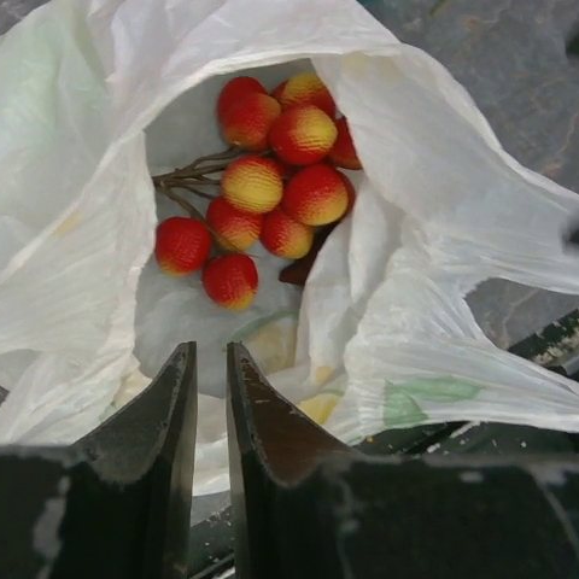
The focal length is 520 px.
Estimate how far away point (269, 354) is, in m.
0.350
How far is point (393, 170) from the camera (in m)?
0.275
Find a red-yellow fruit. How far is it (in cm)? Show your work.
Pixel: (304, 132)
Edge pixels: (283, 161), (321, 110)
Apparent span = √((321 - 283)² + (161 - 110)²) = 64 px
Real span ≈ 3.6 cm
Depth = focal length · real span / apparent span = 520 · 3.6 / 64 = 29.2 cm
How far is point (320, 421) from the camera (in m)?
0.291
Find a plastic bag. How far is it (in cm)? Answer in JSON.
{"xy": [69, 107], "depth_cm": 26.9}
